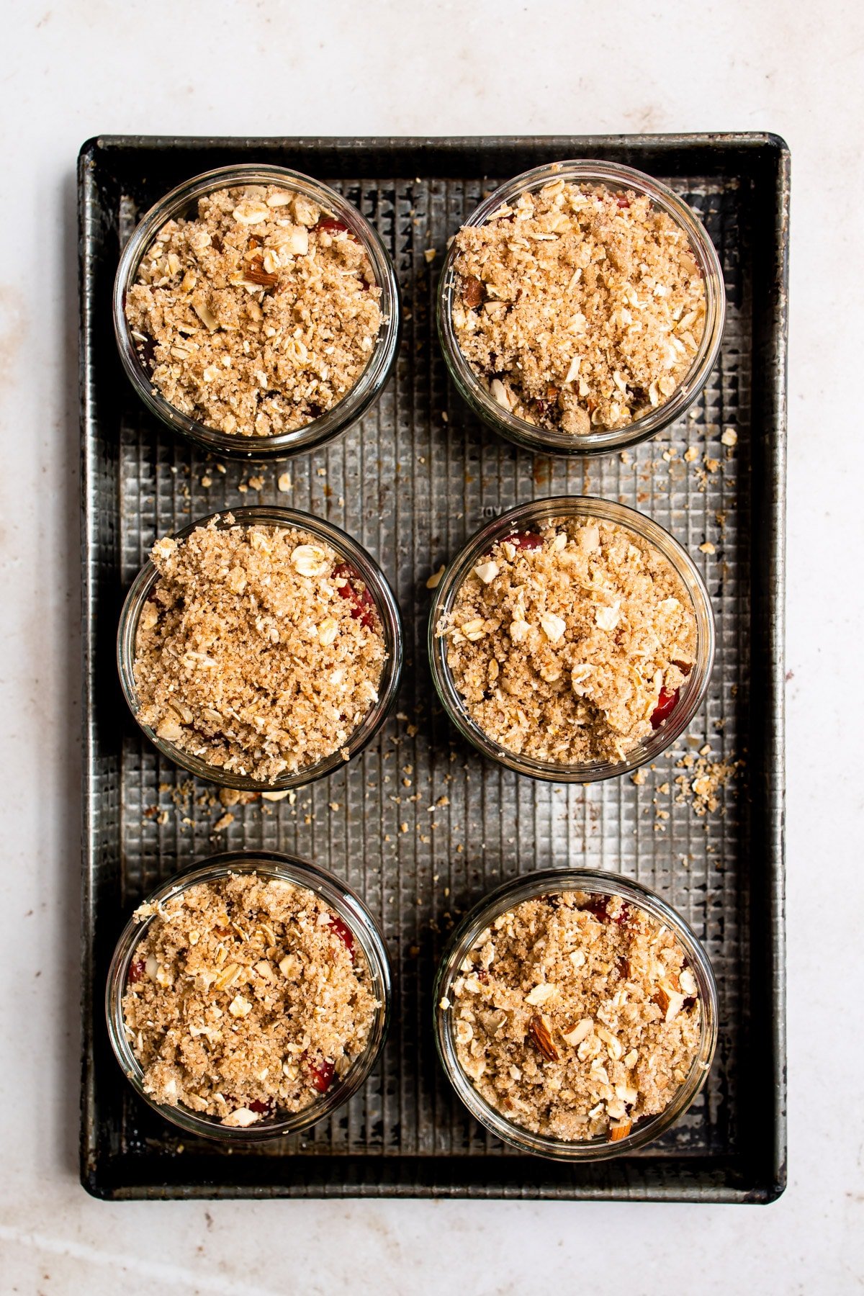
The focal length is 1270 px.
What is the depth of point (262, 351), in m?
0.394
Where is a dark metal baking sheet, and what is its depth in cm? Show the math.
Position in the image: (491, 803)
Edges: (452, 142), (452, 1192)
Size in pixels = 1192 - 142 = 1050 px
Real size ≈ 36.0 cm
Depth = focal length * real size / size in pixels = 1270 * 36.0 / 1050 = 43.5 cm
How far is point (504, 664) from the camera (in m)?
0.396
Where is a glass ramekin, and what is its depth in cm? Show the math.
Position in the image: (687, 382)
Edges: (528, 447), (651, 178)
Size in pixels = sqrt((651 - 528)^2 + (447 - 178)^2) = 296 px
Real size ≈ 9.4 cm
Depth = focal length * real size / size in pixels = 1270 * 9.4 / 296 = 40.3 cm
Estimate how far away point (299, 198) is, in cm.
40.5
